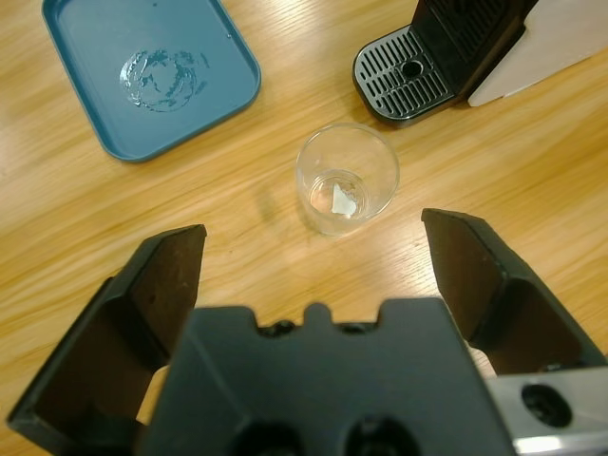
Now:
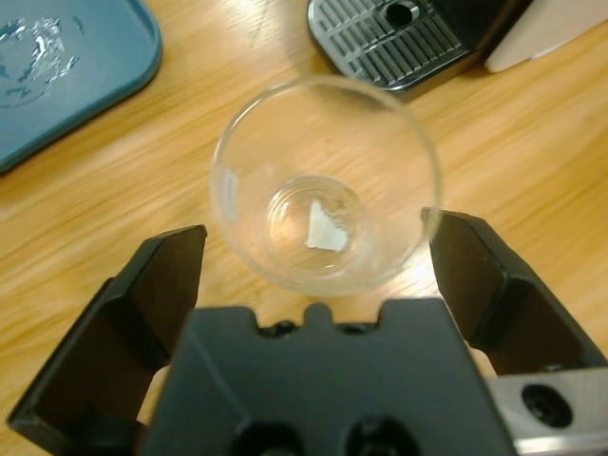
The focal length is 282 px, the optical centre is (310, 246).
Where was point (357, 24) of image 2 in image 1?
[384, 75]
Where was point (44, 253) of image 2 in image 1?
[187, 204]
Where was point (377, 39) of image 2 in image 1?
[396, 85]
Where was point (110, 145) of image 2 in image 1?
[227, 142]
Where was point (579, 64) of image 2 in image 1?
[540, 100]
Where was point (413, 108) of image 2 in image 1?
[414, 130]
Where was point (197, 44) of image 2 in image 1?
[281, 79]
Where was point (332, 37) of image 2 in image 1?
[368, 83]
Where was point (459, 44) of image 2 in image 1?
[448, 90]
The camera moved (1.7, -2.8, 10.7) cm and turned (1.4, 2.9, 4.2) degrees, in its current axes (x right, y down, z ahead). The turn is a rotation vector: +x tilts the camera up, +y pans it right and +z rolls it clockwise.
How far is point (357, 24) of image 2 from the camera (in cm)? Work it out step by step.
In image 1: (384, 75)
Lens distortion: small
Without the rotation = (384, 75) rotated by (-1.4, -2.9, -4.2) degrees = (356, 82)
Shift in y = 82 − 24 = 58 px
Pixels from centre = 82 − 246 = -164 px
Depth = (focal length × move down − pixels from centre × move ahead) / shift = (282 × (-2.8) − (-164) × 10.7) / 58 = (-789.6 − (-1754.8)) / 58 = 965.2 / 58 = 16.6 cm
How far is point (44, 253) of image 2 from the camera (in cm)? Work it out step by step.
In image 1: (187, 204)
Lens distortion: small
Without the rotation = (187, 204) rotated by (-1.4, -2.9, -4.2) degrees = (167, 220)
Shift in x = 167 − 44 = 123 px
Pixels from centre = 167 − 310 = -143 px
Depth = (focal length × move right − pixels from centre × move ahead) / shift = (282 × 1.7 − (-143) × 10.7) / 123 = (479.4 − (-1530.1)) / 123 = 2009.5 / 123 = 16.3 cm
